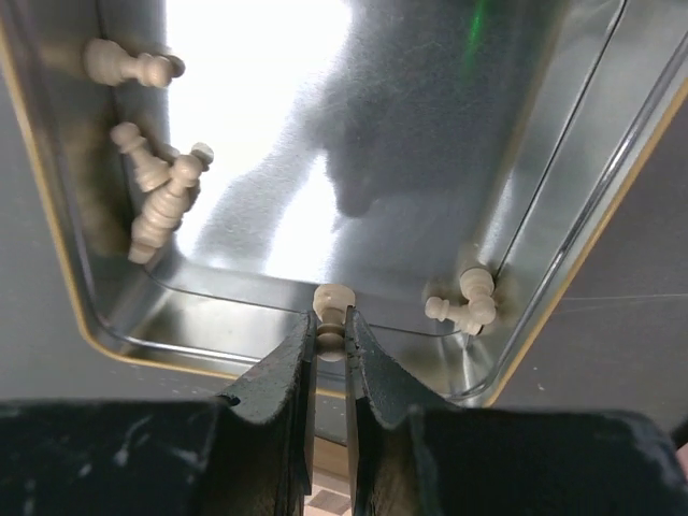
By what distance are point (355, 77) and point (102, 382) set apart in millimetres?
271

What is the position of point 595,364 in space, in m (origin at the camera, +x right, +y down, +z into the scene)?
(0.146, 0.060, 0.242)

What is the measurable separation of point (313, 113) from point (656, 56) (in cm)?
11.3

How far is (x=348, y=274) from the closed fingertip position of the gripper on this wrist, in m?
0.070

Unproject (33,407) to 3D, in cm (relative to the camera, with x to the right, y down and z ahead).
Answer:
(-2.5, 1.2, 3.4)

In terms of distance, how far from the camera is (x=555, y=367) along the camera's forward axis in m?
0.246

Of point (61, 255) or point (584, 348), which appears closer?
point (61, 255)

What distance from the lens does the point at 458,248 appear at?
0.201 meters

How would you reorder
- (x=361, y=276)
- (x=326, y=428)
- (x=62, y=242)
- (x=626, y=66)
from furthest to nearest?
(x=326, y=428) > (x=361, y=276) > (x=62, y=242) > (x=626, y=66)

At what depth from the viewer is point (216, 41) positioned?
6.21 inches

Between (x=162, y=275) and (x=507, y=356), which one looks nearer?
(x=507, y=356)

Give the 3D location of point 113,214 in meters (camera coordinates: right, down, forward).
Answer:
(-0.102, -0.021, 0.185)

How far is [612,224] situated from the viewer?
0.190m

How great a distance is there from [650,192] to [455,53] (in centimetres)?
10.6

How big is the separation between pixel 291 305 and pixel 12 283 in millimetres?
169

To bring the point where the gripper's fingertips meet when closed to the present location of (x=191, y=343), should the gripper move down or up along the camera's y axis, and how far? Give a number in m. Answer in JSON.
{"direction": "down", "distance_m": 0.019}

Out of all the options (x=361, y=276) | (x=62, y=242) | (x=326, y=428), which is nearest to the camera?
(x=62, y=242)

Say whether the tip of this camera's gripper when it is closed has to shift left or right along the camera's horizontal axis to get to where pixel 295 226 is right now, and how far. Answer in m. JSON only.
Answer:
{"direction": "left", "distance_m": 0.020}

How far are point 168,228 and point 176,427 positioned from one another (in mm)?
177

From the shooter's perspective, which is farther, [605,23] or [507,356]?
[507,356]

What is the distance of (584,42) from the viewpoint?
146 millimetres

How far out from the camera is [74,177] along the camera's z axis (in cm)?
15.8

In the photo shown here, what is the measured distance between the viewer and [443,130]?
0.555 feet

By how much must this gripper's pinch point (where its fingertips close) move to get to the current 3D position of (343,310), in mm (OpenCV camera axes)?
(4, -3, 2)

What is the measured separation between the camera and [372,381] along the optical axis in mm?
85

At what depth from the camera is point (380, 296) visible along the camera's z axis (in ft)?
0.733

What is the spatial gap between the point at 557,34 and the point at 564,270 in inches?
3.25
